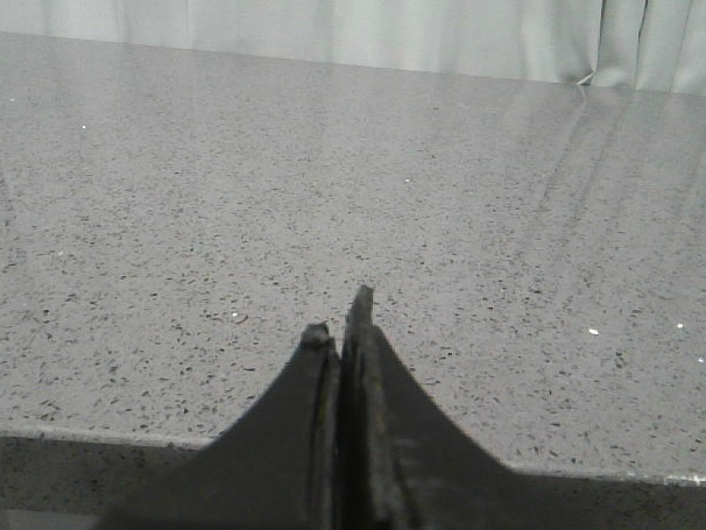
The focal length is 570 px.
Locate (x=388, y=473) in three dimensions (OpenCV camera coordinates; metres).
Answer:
(0.004, 0.025, 0.070)

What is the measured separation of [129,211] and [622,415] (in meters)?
0.27

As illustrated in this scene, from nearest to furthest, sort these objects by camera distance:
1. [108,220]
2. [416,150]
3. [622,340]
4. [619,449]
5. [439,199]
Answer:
[619,449] < [622,340] < [108,220] < [439,199] < [416,150]

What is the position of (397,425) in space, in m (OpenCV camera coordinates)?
(0.006, 0.021, 0.078)

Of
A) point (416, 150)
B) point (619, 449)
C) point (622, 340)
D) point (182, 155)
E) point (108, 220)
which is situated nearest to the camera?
point (619, 449)

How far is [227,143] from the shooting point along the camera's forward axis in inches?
17.33

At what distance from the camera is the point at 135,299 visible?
0.828 ft

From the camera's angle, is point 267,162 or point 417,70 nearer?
point 267,162

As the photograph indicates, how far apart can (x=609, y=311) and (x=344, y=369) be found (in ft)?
0.68

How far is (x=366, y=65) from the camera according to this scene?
0.75 metres

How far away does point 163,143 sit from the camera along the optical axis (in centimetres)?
42.8

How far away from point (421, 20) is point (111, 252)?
57.3cm

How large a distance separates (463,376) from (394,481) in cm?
16.5

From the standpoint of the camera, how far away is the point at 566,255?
12.77 inches

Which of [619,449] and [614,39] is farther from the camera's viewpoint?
[614,39]

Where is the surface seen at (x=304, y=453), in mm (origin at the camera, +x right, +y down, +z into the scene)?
(-6, 22, 70)

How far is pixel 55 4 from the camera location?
2.358ft

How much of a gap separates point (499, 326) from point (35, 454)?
0.607 ft

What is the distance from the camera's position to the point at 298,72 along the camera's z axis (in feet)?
2.24

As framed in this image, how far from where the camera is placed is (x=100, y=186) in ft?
1.16

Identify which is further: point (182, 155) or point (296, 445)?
point (182, 155)

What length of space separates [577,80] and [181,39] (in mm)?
523

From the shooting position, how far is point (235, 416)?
19.9cm
